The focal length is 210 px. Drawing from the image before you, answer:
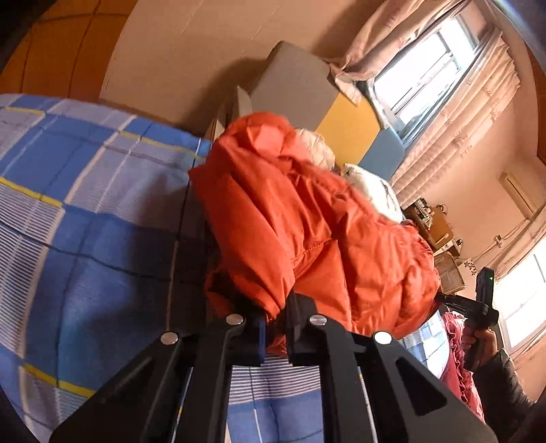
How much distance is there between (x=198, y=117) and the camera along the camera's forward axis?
3.588ft

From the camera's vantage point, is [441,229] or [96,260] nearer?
[96,260]

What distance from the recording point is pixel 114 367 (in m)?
0.090

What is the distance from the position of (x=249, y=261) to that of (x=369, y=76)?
119.6cm

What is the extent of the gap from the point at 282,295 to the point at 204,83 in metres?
1.264

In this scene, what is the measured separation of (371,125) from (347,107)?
0.690 feet

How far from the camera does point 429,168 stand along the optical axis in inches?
52.14

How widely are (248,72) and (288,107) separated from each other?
393 mm

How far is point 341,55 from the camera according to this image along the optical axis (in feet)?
2.669

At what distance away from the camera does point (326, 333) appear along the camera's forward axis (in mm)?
69

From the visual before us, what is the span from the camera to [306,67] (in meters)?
0.744

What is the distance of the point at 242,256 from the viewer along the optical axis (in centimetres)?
9.4

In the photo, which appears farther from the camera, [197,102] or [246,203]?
[197,102]

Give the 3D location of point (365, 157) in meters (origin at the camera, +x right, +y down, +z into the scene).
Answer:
(0.578, -0.436, 1.132)

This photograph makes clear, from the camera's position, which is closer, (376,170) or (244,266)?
(244,266)

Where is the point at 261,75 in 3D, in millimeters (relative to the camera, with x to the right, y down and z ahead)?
(-36, -674, 736)

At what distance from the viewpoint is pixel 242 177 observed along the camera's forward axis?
0.384ft
